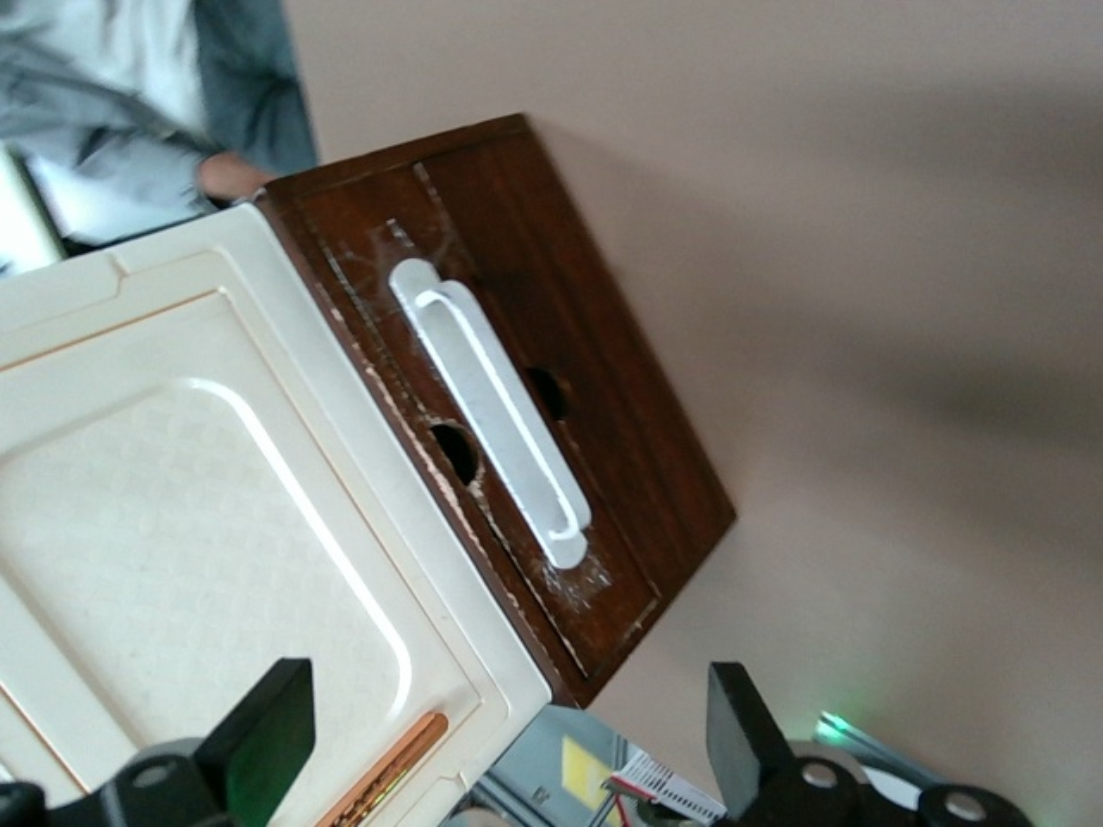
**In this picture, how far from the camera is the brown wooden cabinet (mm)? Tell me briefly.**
The distance between the lens and the brown wooden cabinet is 428 mm.

